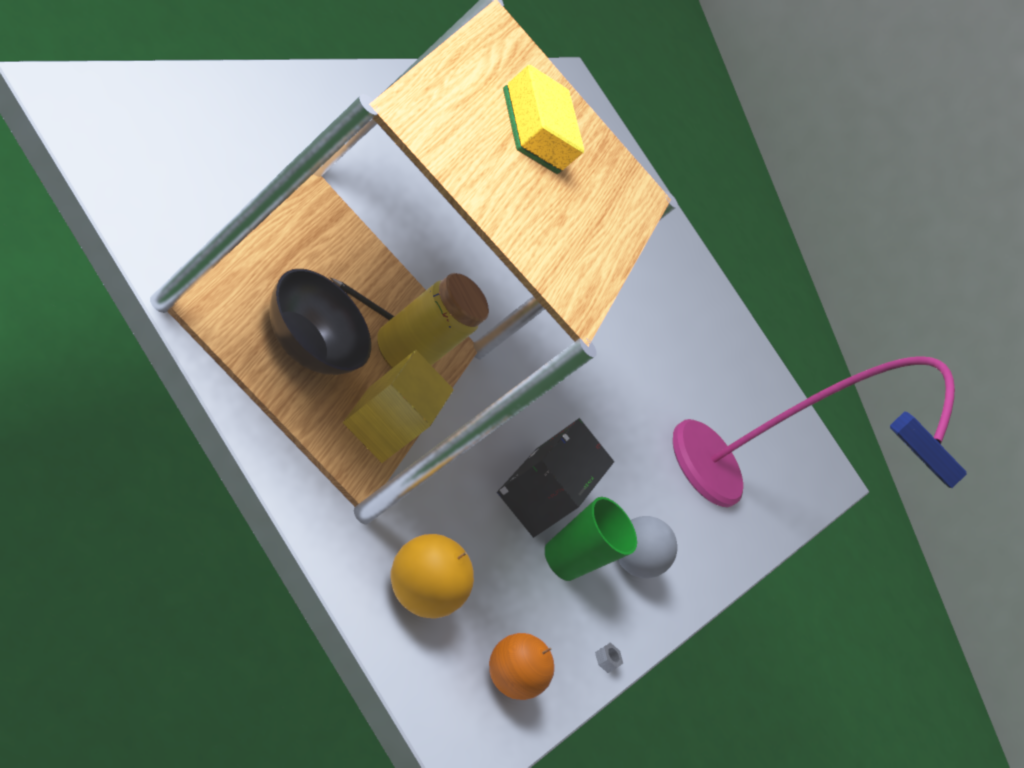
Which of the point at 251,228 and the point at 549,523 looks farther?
the point at 549,523

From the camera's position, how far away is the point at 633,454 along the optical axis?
1916mm

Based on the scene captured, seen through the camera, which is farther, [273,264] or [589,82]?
[589,82]

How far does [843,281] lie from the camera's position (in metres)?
5.072

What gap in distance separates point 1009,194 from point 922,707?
162.6cm

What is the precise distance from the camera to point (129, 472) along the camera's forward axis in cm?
249.1

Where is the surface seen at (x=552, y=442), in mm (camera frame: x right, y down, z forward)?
(44, 64, 1700)

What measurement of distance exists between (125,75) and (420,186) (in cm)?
42.4

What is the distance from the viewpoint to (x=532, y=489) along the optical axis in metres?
1.642

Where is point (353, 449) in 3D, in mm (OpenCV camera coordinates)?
(-154, 64, 1515)

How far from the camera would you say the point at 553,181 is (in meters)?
1.453

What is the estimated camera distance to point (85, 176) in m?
1.459

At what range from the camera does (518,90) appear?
146.1 cm

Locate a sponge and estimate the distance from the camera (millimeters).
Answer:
(543, 120), 1419 millimeters

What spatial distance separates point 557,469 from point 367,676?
36.1cm

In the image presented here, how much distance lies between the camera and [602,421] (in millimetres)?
1905

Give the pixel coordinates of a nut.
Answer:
(609, 657)

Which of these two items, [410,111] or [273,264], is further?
[273,264]

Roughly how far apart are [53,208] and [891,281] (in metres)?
3.001
